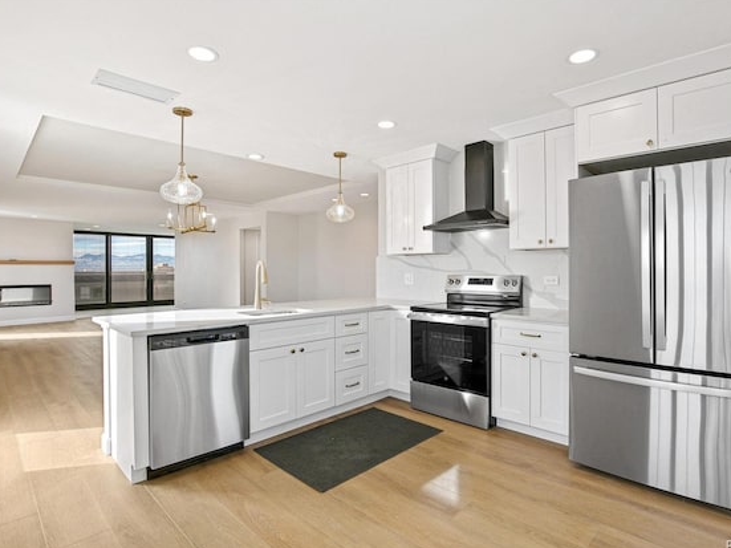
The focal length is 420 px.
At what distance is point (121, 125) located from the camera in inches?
129

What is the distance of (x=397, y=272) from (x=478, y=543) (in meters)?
2.95

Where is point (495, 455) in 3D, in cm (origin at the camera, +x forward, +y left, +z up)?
(271, -86, -120)

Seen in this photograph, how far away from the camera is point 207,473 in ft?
8.54

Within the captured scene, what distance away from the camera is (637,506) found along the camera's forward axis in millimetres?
2094

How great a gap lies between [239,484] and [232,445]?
1.43ft

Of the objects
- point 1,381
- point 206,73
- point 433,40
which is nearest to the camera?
point 433,40

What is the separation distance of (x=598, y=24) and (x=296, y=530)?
2.76m

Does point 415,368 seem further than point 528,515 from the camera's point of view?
Yes

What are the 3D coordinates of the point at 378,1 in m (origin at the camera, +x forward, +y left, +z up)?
(1.75, -0.06, 1.14)

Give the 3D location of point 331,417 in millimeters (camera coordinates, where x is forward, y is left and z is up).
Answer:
(3481, 280, -1191)

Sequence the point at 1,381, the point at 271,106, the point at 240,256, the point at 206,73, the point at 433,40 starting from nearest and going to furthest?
1. the point at 433,40
2. the point at 206,73
3. the point at 271,106
4. the point at 1,381
5. the point at 240,256

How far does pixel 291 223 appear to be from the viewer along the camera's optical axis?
27.9 feet

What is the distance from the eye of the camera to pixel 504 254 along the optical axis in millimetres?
3651

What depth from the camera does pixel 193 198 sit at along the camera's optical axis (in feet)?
9.48

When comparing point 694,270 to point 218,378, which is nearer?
point 694,270

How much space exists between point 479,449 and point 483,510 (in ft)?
2.39

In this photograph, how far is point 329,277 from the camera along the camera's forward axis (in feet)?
26.7

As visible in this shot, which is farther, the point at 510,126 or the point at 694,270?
the point at 510,126

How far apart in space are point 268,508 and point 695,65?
323 centimetres

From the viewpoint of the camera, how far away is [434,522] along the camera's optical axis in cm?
203

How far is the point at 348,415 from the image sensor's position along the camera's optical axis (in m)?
3.51

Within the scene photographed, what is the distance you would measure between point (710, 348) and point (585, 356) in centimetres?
62
